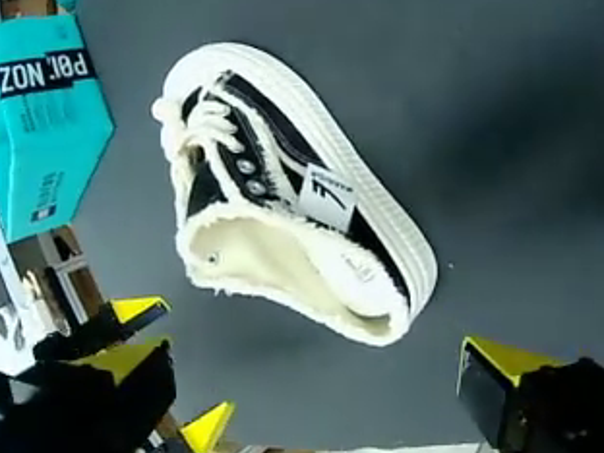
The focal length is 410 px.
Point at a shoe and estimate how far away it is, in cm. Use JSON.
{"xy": [295, 188], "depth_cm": 24.5}
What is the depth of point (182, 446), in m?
0.203
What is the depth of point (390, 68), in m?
0.246
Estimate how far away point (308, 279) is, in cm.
28.5
